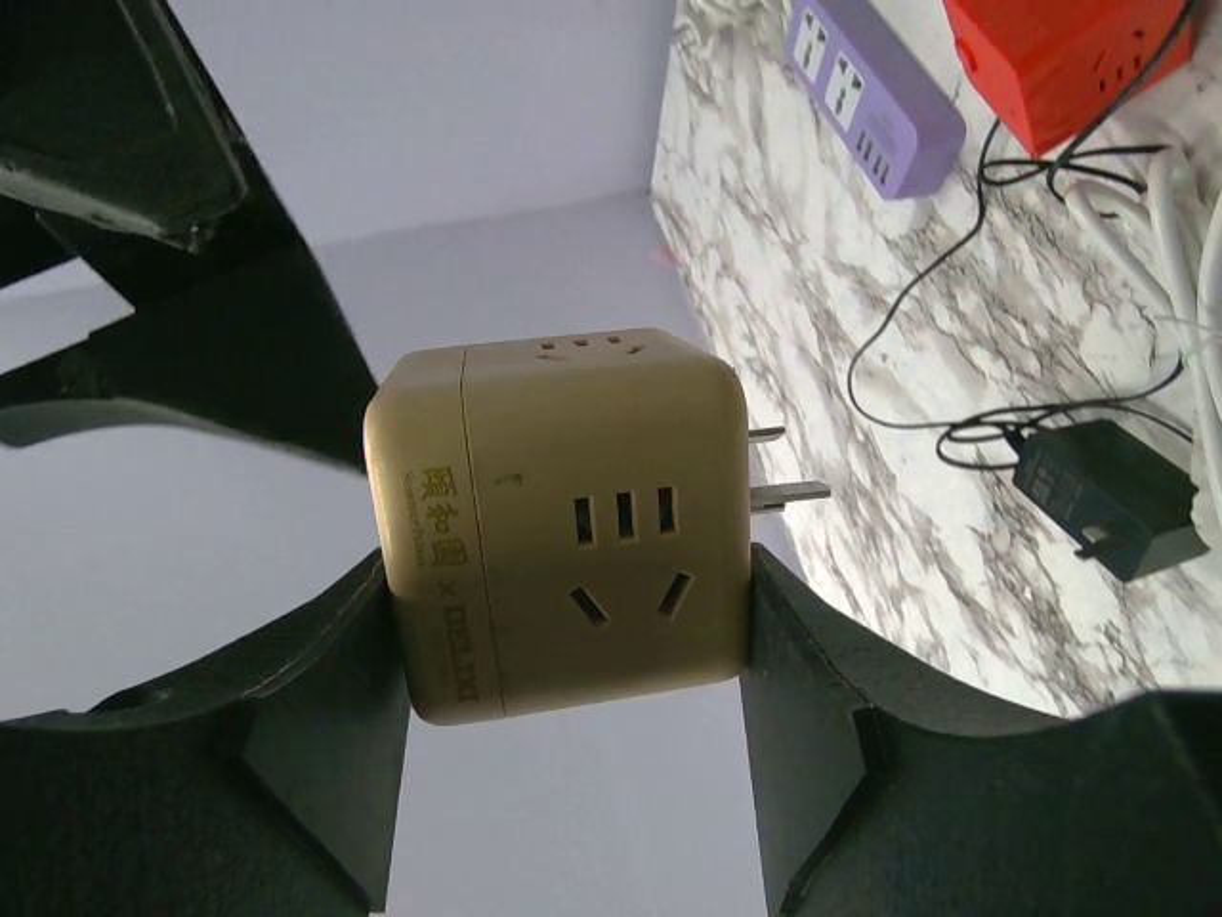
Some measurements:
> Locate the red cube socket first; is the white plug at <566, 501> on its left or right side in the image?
left
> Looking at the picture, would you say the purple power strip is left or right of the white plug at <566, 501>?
right
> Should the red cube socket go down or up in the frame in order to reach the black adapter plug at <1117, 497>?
down
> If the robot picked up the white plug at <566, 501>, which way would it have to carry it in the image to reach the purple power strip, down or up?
up
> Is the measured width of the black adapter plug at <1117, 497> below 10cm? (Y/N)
Y
